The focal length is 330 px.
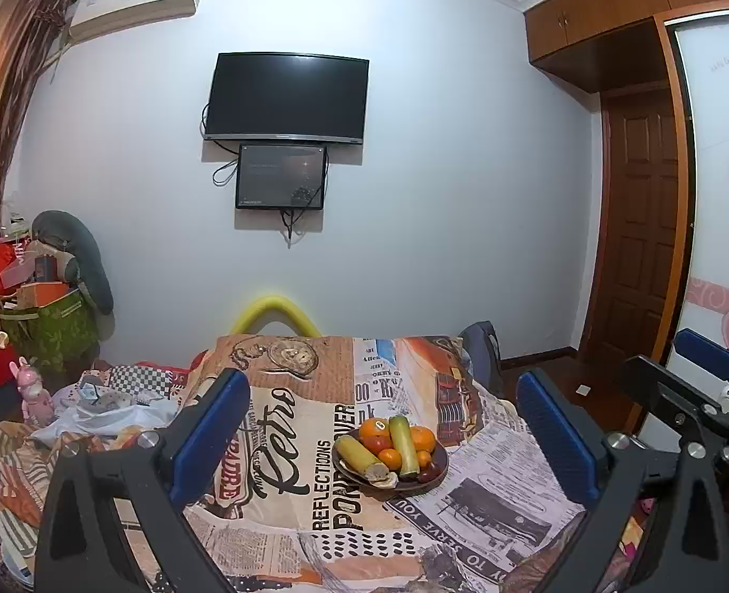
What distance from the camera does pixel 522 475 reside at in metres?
0.45

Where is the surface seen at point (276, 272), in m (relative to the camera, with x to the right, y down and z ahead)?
(-0.418, -0.111, 1.496)

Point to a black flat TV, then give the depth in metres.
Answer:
(287, 98), 1.223 metres

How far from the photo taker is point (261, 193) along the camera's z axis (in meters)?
1.31

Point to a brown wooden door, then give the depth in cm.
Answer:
[642, 232], 146.9 cm

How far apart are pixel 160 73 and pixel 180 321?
49.44 inches

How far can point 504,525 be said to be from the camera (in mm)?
350

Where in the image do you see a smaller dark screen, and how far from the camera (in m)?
(281, 176), 1.311 m

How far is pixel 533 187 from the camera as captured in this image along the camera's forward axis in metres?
1.71

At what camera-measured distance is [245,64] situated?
1126 millimetres

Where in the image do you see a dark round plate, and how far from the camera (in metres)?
(436, 469), 0.458 metres

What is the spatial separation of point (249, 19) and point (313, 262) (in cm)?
132.6

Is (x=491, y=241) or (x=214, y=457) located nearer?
(x=214, y=457)

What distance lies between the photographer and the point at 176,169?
4.096 ft

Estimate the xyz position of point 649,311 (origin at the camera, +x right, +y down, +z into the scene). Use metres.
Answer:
(1.774, 0.128, 1.453)

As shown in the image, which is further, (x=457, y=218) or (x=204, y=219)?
(x=457, y=218)

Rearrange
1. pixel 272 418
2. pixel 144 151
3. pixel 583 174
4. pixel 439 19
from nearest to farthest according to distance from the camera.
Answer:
pixel 272 418
pixel 144 151
pixel 439 19
pixel 583 174

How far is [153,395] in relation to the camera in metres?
0.77

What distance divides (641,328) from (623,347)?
0.20 meters

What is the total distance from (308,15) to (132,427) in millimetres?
1812

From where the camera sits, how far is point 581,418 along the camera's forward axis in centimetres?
7.6

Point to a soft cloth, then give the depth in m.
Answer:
[299, 507], 0.390 m

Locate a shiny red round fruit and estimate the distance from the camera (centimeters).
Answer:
[379,443], 48.0 centimeters
